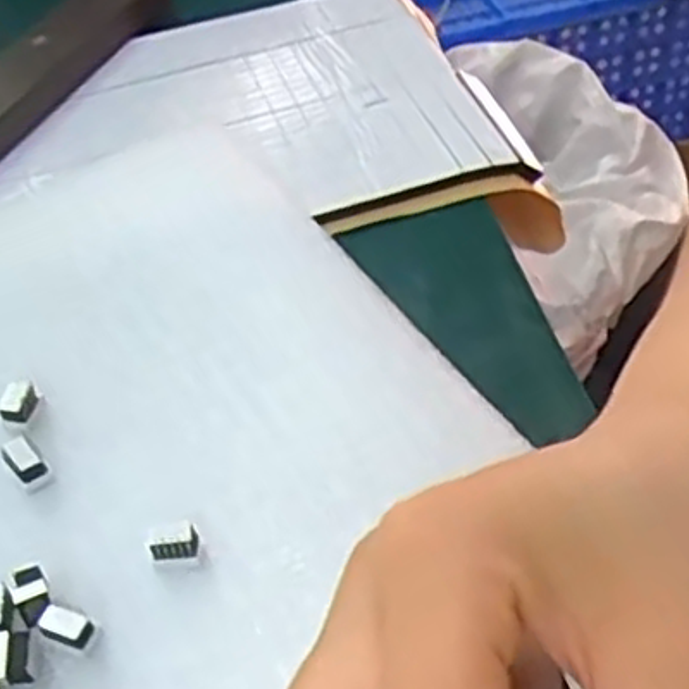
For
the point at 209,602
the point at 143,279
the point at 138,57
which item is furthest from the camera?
the point at 138,57

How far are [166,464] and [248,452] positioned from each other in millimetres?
24

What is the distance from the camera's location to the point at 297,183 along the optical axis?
1.307ft

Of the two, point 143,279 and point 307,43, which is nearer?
point 143,279

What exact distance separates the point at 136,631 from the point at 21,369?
10.1 centimetres

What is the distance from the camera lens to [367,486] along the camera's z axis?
296mm

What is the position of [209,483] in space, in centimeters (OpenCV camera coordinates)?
(-3.8, 3.9, 30.1)

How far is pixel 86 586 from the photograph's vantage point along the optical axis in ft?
0.903

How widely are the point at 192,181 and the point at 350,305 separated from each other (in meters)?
0.092

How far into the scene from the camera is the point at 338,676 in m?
0.180

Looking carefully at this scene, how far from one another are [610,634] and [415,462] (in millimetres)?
134

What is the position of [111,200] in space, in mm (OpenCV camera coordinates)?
(-84, -52, 390)

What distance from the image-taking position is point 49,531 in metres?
0.289

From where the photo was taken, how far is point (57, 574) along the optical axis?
0.278 meters

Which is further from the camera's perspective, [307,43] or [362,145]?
[307,43]

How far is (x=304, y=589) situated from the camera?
27.5 centimetres

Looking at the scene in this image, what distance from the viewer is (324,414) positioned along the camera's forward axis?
31.6 cm

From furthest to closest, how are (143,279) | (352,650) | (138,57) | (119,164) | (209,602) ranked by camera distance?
1. (138,57)
2. (119,164)
3. (143,279)
4. (209,602)
5. (352,650)

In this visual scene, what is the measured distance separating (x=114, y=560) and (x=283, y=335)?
0.093 m

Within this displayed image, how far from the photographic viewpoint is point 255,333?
0.340 meters

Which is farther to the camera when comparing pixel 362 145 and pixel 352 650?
pixel 362 145

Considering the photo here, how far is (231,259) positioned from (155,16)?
0.562 ft

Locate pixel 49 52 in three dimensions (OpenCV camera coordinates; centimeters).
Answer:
(-12.2, -12.0, 44.9)
